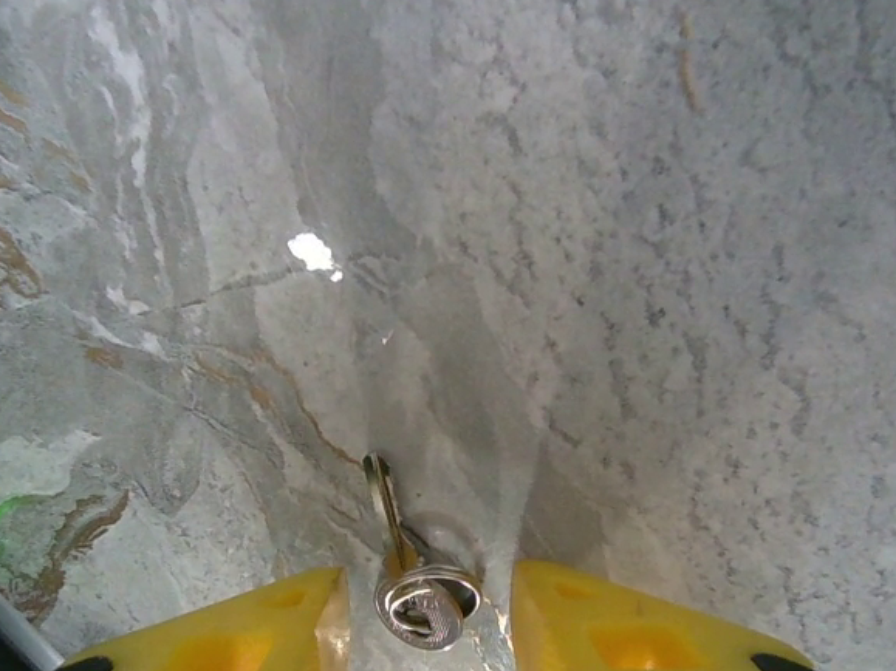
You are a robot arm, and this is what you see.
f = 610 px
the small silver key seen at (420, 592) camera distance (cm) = 9.3
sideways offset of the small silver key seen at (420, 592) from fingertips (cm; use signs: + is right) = -0.2
